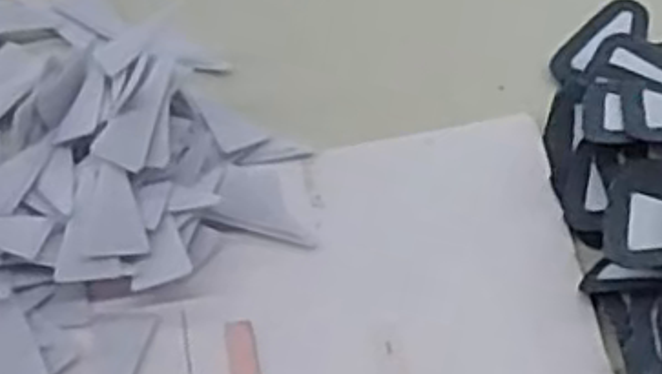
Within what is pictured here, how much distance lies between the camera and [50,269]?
436 mm

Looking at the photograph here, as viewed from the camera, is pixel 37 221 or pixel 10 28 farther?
pixel 10 28

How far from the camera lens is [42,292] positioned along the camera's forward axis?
0.439m

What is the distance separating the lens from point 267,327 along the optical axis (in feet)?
1.415

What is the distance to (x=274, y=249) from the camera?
0.449 m

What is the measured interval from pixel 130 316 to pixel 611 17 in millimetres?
270

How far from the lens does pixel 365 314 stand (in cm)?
43.2

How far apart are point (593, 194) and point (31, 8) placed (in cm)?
28.8

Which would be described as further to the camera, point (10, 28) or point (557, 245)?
point (10, 28)

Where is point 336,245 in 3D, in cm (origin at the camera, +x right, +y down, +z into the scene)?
(0.3, 2.5, 45.1)

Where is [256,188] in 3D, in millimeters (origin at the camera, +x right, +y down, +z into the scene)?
(-32, 1, 462)

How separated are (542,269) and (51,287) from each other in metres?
0.202

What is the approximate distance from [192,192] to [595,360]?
182mm

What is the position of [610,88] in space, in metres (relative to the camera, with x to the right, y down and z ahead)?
(0.120, -0.043, 0.443)

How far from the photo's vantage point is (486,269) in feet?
1.442

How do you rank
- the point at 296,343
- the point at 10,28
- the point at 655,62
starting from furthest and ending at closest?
the point at 10,28 > the point at 655,62 > the point at 296,343

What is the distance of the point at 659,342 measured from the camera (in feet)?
1.257

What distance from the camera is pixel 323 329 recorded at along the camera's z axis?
430 mm

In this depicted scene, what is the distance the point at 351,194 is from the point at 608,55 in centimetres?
13.7

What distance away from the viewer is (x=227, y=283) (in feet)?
1.449

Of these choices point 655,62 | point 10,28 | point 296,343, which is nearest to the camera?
point 296,343

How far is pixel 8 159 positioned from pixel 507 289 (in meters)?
0.220

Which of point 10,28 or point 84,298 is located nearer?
point 84,298
